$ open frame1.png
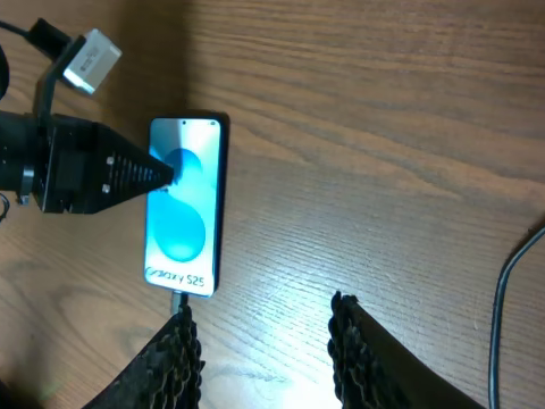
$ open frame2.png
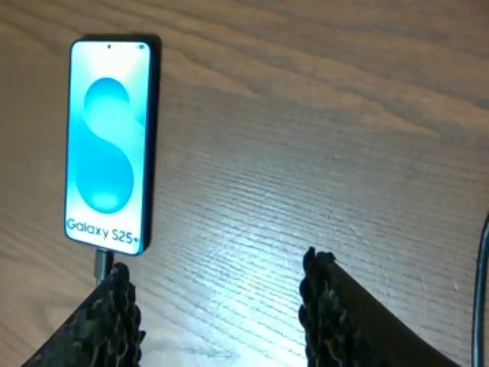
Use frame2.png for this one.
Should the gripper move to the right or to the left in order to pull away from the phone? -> Right.
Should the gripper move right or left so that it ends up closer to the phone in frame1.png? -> Left.
